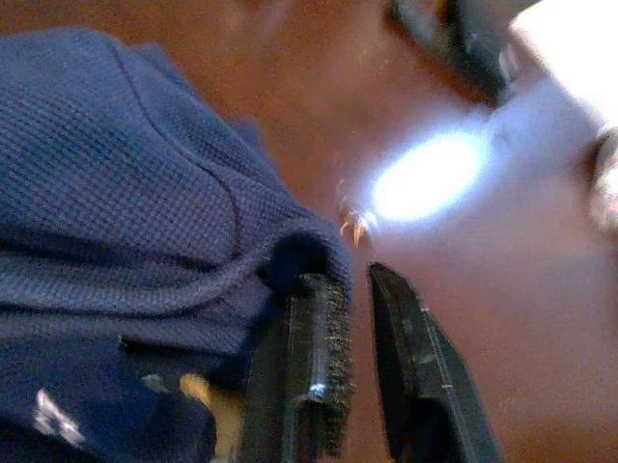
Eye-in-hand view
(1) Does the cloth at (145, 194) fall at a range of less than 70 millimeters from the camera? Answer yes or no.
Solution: No.
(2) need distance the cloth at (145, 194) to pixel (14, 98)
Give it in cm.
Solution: About 3.1 centimeters.
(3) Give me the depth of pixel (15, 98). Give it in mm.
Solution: About 81 millimeters.
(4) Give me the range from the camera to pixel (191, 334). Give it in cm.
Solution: About 9.6 centimeters.
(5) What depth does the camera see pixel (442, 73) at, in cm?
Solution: About 31.4 centimeters.
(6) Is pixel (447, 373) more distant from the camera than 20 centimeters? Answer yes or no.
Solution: No.
